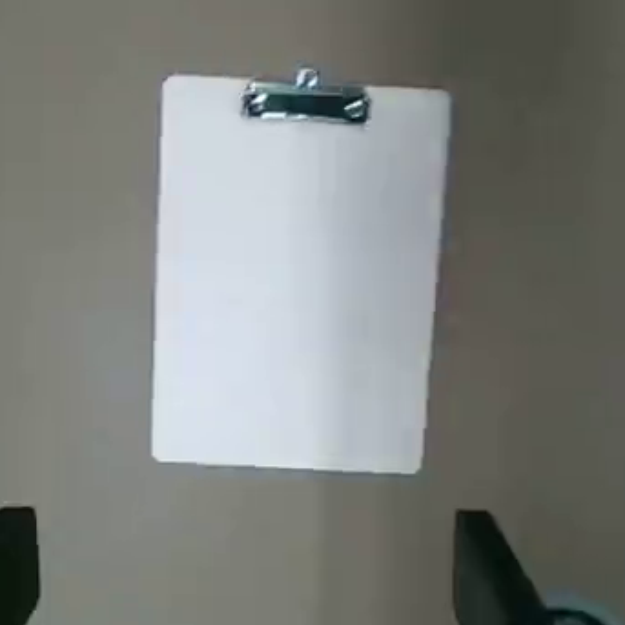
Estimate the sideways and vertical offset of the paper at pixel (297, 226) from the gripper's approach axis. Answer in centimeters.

To line the gripper up with the paper at pixel (297, 226) in its own frame, it should move 1.0 centimeters to the right and 5.1 centimeters up.

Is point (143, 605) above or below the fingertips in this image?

In the image, point (143, 605) is below the fingertips.

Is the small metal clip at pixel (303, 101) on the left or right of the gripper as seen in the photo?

It's right for the small metal clip at pixel (303, 101).

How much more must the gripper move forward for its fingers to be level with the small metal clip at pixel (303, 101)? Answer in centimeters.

41.0 centimeters from the fingertips.

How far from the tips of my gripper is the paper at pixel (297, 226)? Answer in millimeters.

The fingertips are 414 millimeters from the paper at pixel (297, 226).

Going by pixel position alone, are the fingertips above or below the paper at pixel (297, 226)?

In the image, the fingertips are below the paper at pixel (297, 226).

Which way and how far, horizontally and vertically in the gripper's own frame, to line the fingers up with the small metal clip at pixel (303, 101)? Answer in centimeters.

To center the small metal clip at pixel (303, 101) on the tool axis, the gripper moves 1.4 centimeters to the right and 14.7 centimeters up.

